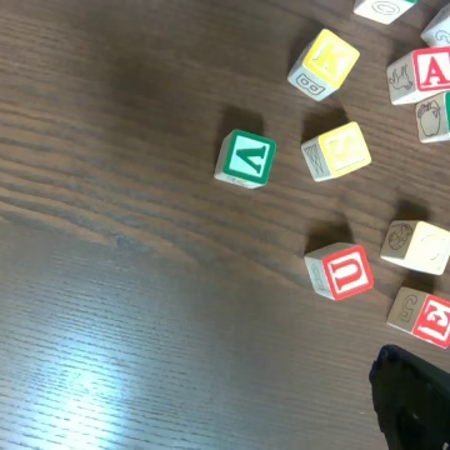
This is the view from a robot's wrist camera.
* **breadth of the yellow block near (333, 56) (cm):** 3.1
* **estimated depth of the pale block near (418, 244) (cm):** 27.4
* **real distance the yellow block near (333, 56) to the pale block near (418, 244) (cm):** 13.8
